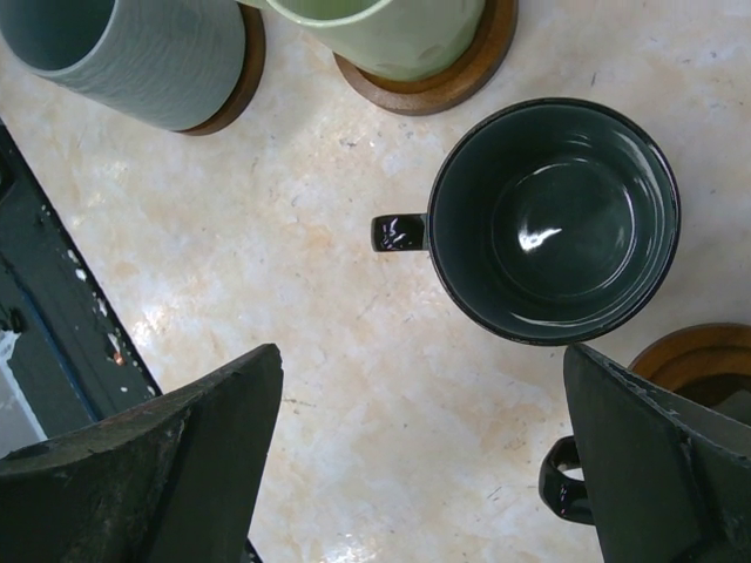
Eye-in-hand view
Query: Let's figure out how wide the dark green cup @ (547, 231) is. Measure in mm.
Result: About 88mm, judging by the image.
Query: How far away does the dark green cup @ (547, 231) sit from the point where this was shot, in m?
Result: I'd say 0.264m.
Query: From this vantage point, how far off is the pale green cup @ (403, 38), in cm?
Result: Depth: 22.3cm.
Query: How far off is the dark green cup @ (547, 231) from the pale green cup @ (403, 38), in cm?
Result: It comes to 11.6cm.
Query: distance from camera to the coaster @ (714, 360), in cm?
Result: About 24.7cm.
